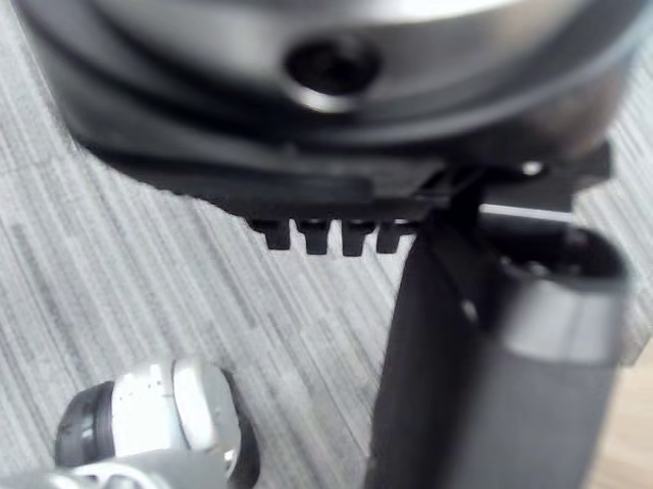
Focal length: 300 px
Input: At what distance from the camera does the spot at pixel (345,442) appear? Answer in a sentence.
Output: The spot at pixel (345,442) is at a depth of 446 millimetres.
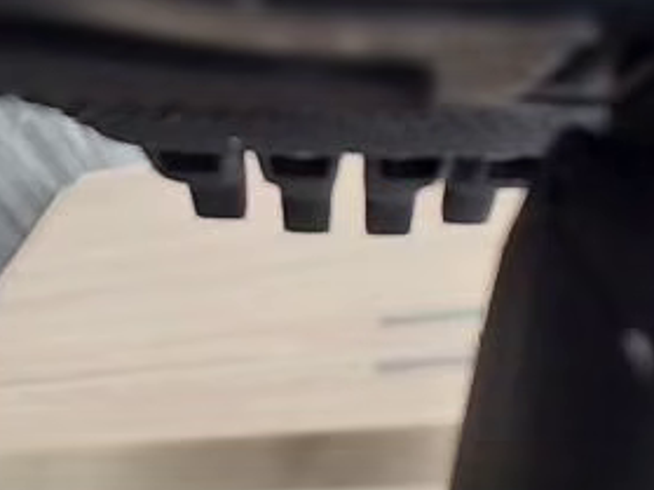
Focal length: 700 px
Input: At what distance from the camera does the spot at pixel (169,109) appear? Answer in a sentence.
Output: The spot at pixel (169,109) is at a depth of 88 millimetres.
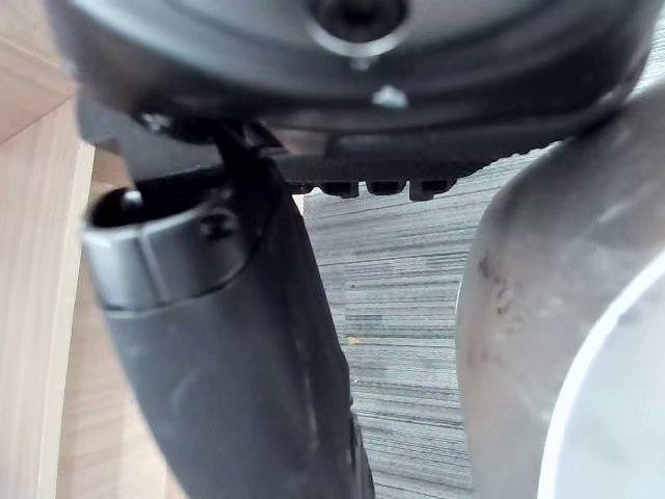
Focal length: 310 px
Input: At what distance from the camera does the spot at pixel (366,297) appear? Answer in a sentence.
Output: The spot at pixel (366,297) is at a depth of 534 millimetres.
